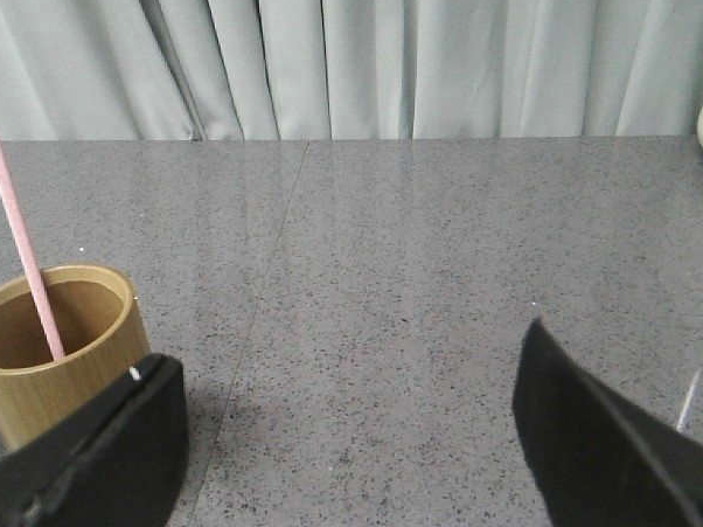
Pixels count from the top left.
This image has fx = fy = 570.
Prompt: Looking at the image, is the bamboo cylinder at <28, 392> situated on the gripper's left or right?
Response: left

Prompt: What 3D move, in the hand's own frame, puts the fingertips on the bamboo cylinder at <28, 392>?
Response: 141mm to the left; 87mm down; 119mm forward

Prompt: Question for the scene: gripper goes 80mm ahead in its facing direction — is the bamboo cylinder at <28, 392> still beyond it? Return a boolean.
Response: True

